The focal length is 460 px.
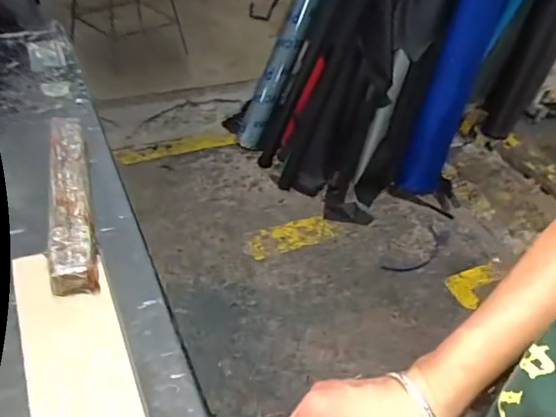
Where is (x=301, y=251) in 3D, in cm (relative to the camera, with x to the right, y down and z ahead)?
(8.8, 16.1, 174.1)

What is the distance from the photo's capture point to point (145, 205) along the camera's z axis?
171.9cm

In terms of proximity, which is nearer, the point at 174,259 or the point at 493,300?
the point at 493,300

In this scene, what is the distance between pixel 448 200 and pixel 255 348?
1097mm

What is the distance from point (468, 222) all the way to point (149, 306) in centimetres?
171.2

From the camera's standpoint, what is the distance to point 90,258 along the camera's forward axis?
442 mm

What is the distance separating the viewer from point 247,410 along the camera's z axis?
49.76 inches

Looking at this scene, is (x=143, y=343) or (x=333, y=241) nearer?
(x=143, y=343)

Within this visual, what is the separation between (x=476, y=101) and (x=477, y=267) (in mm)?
926

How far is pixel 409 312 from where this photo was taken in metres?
1.548

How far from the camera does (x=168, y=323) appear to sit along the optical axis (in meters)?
0.434

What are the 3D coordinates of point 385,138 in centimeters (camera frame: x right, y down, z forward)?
(47.1, -30.7, 202.5)

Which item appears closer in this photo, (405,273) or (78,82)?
(78,82)

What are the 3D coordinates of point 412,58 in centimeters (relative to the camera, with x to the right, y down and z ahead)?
(54.1, -60.2, 186.4)

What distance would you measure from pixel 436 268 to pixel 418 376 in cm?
148.9

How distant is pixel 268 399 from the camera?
1.284 metres

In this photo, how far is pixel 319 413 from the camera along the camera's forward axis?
315mm

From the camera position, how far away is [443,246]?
181.5 centimetres

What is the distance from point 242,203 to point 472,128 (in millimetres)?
1230

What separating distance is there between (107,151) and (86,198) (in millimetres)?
138

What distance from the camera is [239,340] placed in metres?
1.433

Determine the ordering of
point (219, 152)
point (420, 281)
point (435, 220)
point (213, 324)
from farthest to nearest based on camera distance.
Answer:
point (219, 152)
point (435, 220)
point (420, 281)
point (213, 324)

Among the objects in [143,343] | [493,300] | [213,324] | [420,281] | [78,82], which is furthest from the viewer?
[420,281]
